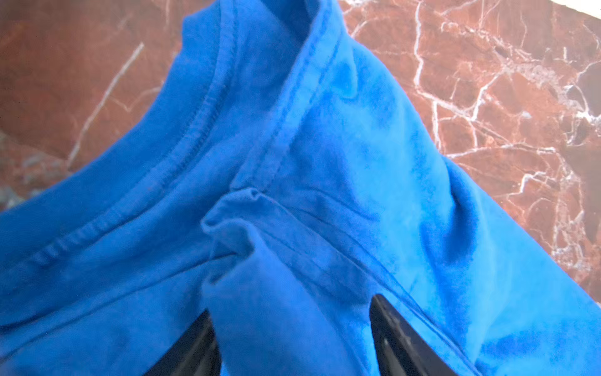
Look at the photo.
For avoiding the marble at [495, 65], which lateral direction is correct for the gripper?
Left
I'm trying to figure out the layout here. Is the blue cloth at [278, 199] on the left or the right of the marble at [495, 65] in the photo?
Left
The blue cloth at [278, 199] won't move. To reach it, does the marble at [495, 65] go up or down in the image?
Down
